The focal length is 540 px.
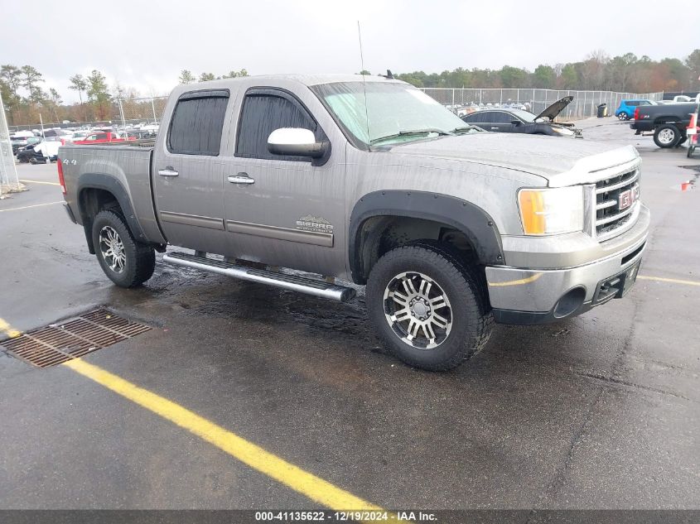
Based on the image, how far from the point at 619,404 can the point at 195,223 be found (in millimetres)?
3591

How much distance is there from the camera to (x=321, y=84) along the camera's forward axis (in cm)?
420

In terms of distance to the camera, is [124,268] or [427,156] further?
[124,268]

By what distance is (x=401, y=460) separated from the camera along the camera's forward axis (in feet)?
9.45

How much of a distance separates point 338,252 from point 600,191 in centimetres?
178

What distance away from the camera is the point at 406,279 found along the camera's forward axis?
3.73 m

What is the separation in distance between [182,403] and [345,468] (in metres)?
1.28

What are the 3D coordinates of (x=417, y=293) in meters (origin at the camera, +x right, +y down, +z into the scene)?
(0.46, 0.21, 3.71)

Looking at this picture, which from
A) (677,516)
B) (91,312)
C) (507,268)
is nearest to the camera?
(677,516)

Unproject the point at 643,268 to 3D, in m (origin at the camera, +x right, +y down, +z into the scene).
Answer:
(3.19, 0.07, 5.93)

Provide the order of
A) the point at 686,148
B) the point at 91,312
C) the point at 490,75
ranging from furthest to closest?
the point at 490,75 → the point at 686,148 → the point at 91,312

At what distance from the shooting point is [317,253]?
13.5ft

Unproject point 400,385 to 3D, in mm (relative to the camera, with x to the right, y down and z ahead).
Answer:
(338, 827, 3648)

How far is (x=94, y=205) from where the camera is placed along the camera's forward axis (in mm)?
6004

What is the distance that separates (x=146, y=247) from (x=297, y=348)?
2.37 meters

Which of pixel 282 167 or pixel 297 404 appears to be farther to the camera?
pixel 282 167

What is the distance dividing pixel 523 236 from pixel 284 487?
1882 millimetres

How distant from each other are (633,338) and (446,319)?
5.54ft

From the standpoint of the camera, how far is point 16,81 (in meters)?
71.7

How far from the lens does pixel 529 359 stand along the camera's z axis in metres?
3.96

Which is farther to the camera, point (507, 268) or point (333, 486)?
point (507, 268)

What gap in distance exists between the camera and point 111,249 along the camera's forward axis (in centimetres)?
592

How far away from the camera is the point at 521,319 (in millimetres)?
3281
